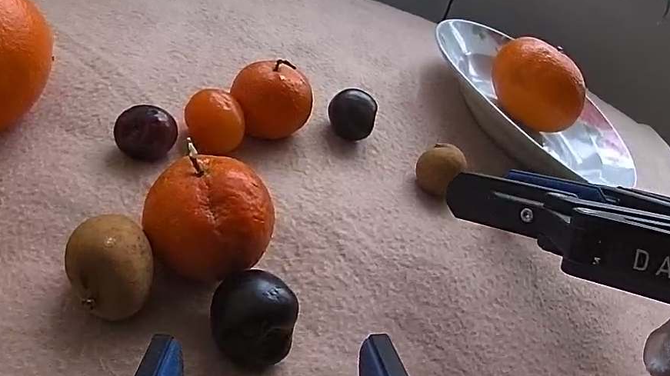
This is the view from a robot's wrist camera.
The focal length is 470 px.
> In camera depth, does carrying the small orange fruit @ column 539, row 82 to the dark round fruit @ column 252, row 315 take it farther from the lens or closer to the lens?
closer
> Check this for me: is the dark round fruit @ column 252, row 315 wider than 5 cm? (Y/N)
N
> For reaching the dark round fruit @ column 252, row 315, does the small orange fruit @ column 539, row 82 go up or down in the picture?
down
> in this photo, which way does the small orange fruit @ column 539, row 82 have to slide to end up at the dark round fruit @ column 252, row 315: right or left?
left
